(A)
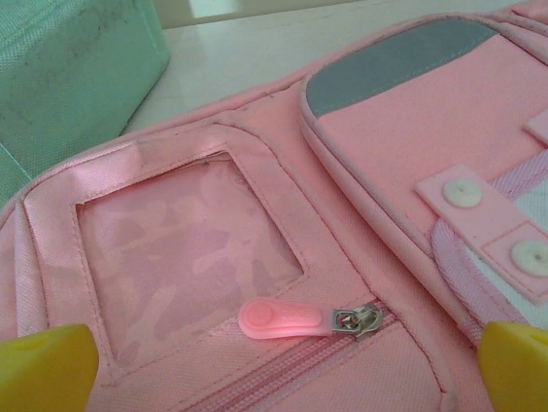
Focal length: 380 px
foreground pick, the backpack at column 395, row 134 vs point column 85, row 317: point column 85, row 317
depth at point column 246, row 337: 0.121m
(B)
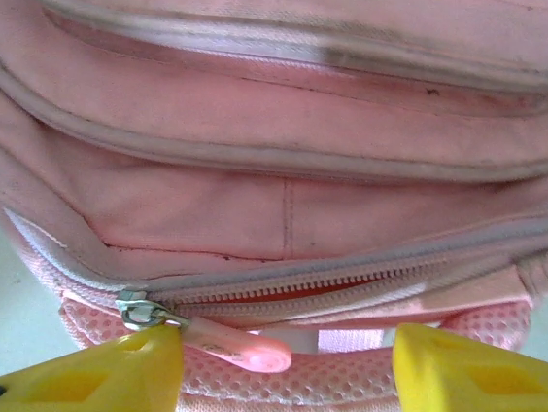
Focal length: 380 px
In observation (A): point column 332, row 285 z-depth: 0.131m
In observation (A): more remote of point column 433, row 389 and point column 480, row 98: point column 480, row 98
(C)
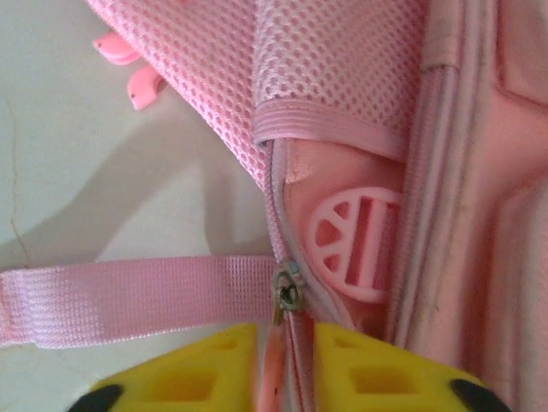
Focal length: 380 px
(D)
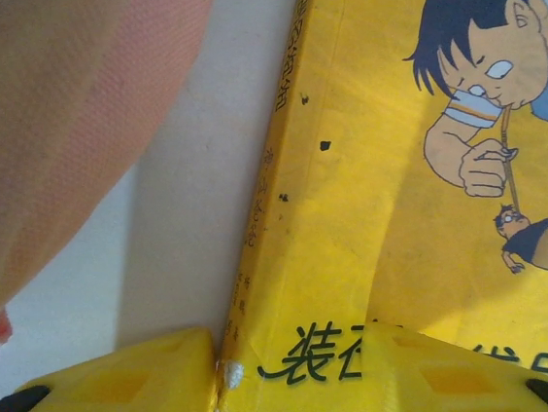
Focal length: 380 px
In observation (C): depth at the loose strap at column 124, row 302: 0.133m
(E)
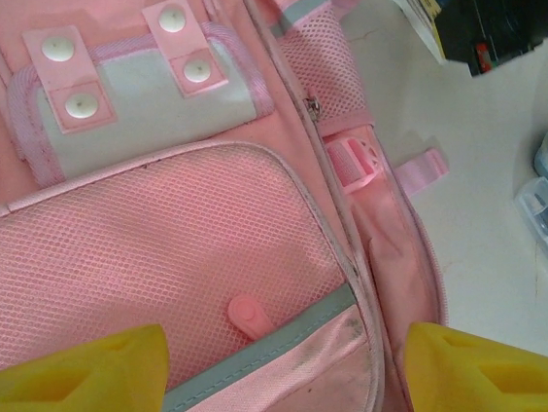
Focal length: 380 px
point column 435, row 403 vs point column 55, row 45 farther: point column 55, row 45
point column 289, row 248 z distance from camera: 0.176m
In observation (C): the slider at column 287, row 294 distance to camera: 0.107m
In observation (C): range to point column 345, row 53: 0.108m
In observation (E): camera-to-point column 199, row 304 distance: 0.159m
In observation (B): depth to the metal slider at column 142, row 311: 0.101m
